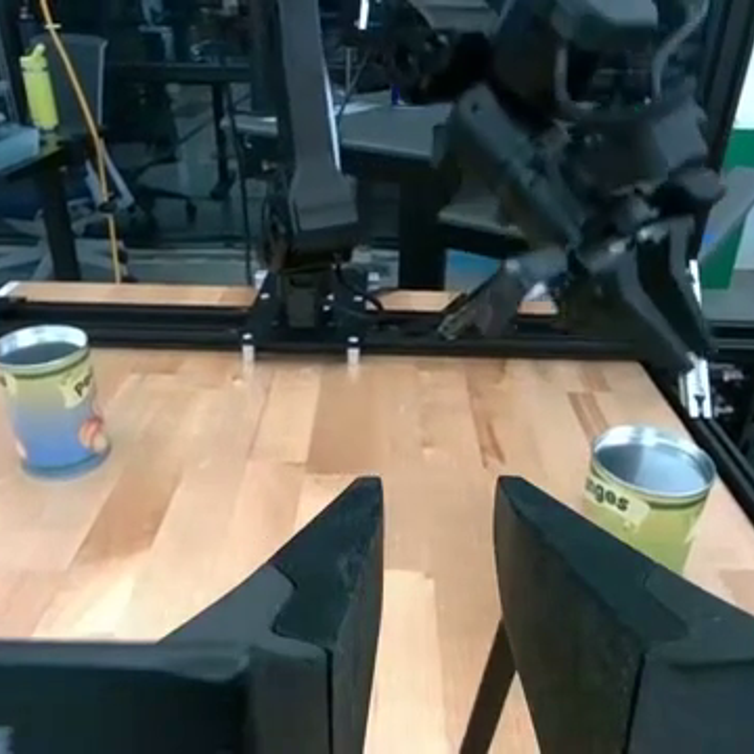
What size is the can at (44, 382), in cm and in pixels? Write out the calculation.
Actual span ≈ 11.4 cm
Edge pixels: (33, 328), (64, 476)
Apparent span = √((64 − 33)² + (476 − 328)²) = 151 px
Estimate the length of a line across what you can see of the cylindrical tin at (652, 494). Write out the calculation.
Actual span ≈ 6.2 cm
Edge pixels: (590, 472), (700, 511)
Apparent span = √((700 − 590)² + (511 − 472)²) = 117 px
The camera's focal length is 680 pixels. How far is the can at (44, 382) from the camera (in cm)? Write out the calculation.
Distance = focal length × actual span / apparent span = 680 × 11.4 / 151 = 51.3 cm
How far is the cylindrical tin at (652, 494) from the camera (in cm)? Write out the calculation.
Distance = focal length × actual span / apparent span = 680 × 6.2 / 117 = 36.0 cm
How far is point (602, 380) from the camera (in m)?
0.67
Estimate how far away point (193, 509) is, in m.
0.49
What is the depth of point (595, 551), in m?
0.08
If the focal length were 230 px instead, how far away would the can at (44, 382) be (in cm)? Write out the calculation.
Distance = focal length × actual span / apparent span = 230 × 11.4 / 151 = 17.4 cm
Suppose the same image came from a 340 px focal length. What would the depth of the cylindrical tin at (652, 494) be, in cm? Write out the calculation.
Distance = focal length × actual span / apparent span = 340 × 6.2 / 117 = 18.0 cm
